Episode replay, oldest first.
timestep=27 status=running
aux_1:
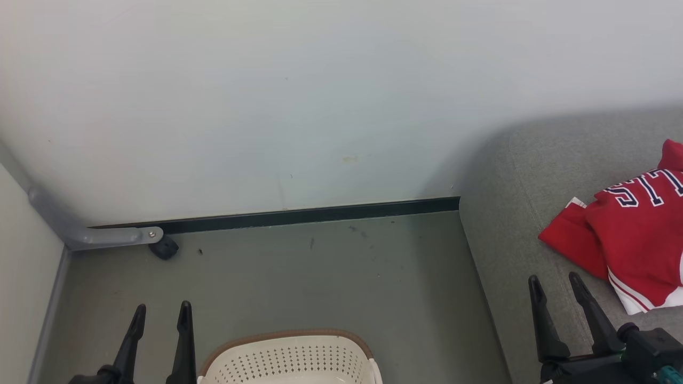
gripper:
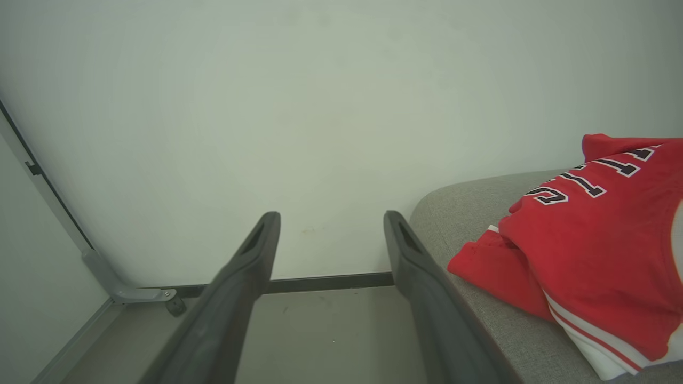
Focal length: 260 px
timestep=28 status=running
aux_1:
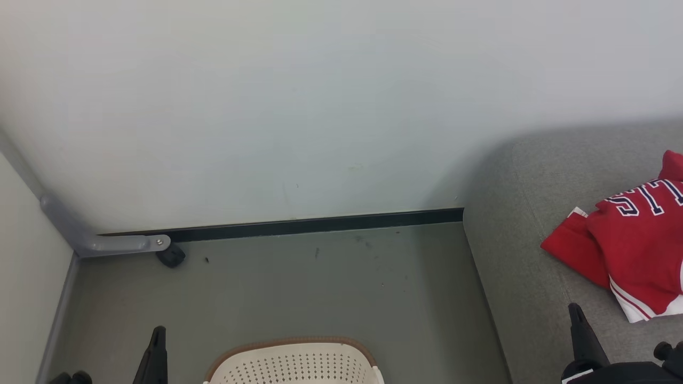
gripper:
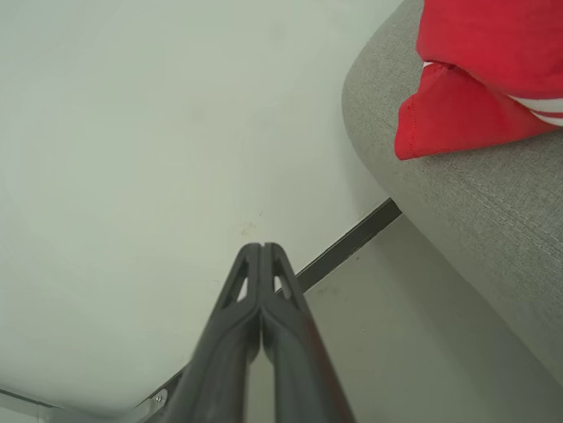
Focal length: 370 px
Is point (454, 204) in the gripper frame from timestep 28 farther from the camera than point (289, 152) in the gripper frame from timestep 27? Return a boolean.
false
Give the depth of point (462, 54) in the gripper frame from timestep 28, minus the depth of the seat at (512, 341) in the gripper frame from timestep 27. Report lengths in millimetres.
-42 mm
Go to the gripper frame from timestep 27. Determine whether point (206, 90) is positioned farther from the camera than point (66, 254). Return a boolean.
false
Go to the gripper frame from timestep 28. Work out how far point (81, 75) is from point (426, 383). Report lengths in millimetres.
618 mm
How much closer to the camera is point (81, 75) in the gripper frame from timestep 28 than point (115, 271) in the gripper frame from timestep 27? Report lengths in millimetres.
299 mm
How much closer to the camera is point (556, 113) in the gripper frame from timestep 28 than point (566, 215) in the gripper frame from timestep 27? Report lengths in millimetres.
57 mm
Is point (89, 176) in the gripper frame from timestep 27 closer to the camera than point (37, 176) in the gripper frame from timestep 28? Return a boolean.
false
